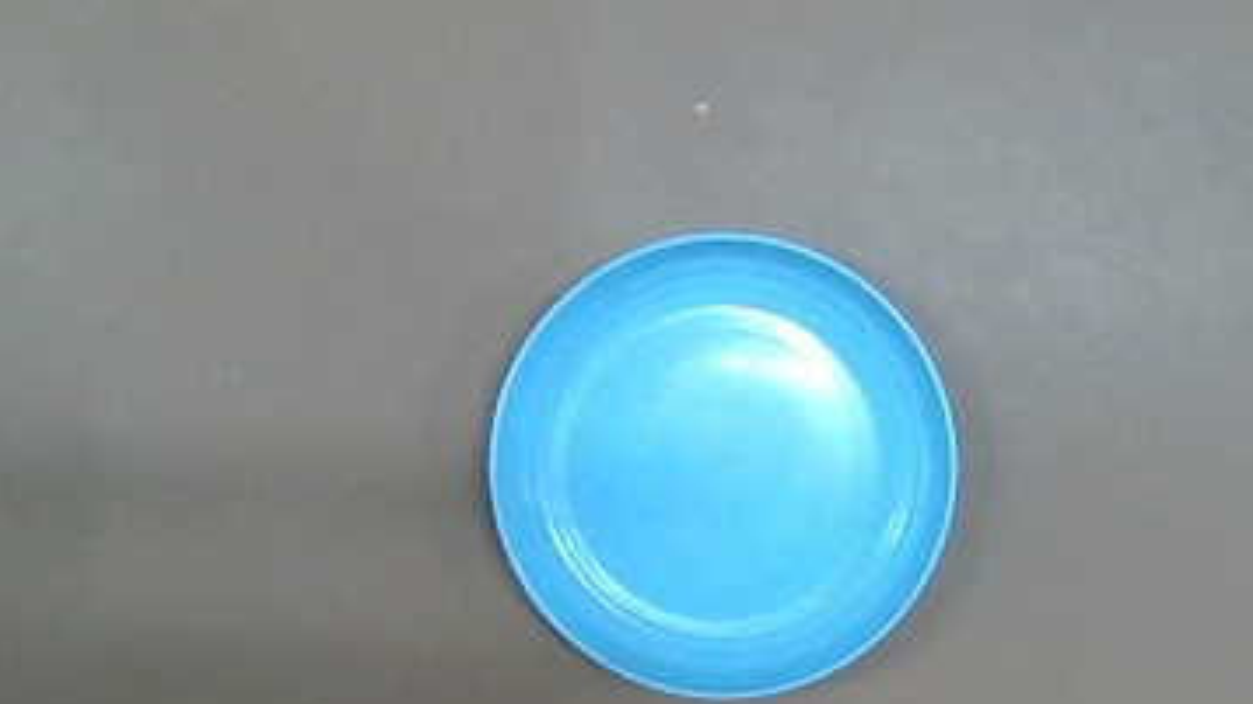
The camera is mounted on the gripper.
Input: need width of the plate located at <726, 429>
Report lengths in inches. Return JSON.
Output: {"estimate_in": 7.8}
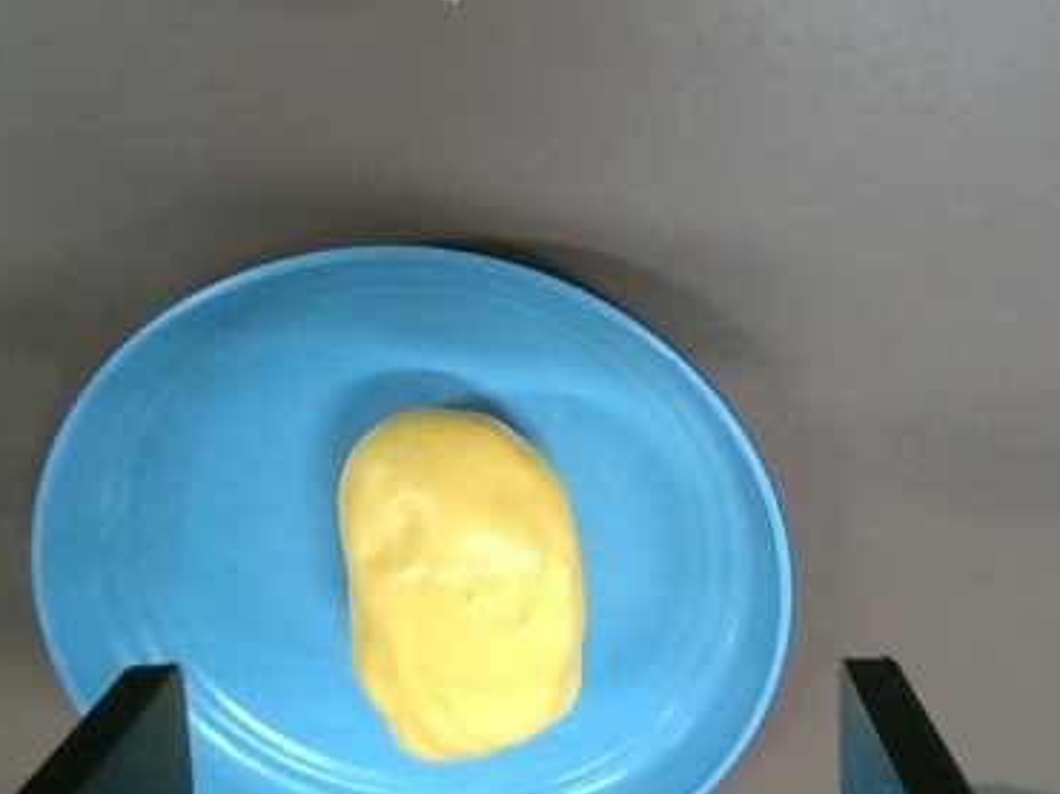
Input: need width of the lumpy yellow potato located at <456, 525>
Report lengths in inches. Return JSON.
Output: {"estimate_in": 2.2}
